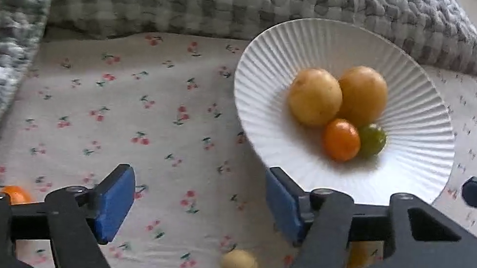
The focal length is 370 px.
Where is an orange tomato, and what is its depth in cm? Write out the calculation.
Location: (339, 136)
Endpoints: (341, 119), (341, 161)
Apparent size = 161 - 119 = 42 px
Physical size: about 3.4 cm
Depth = focal length * physical size / apparent size = 370 * 3.4 / 42 = 30.0 cm
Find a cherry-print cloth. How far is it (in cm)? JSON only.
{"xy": [147, 100], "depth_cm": 31.6}
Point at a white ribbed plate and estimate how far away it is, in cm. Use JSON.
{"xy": [416, 160], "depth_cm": 27.4}
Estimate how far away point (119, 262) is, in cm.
23.1
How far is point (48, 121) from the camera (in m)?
0.29
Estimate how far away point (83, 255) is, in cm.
6.7
